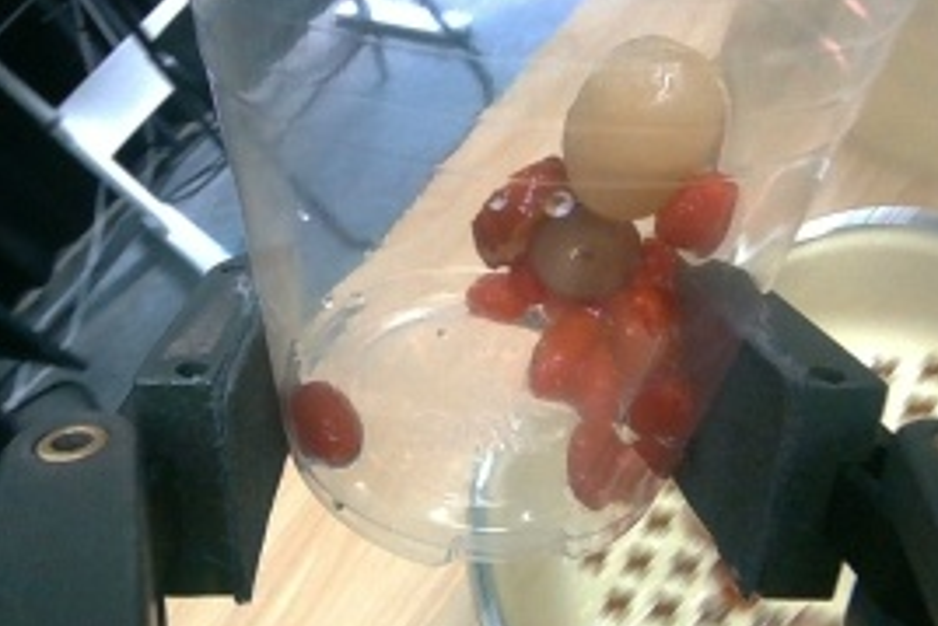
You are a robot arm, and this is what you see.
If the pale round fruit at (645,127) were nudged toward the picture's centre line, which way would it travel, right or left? left
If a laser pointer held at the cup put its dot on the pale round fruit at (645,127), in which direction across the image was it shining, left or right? right
